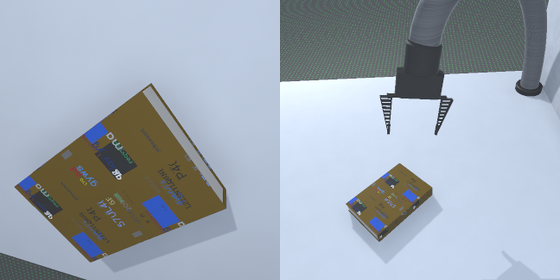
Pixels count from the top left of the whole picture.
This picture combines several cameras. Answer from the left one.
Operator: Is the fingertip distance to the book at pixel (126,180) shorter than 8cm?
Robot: no
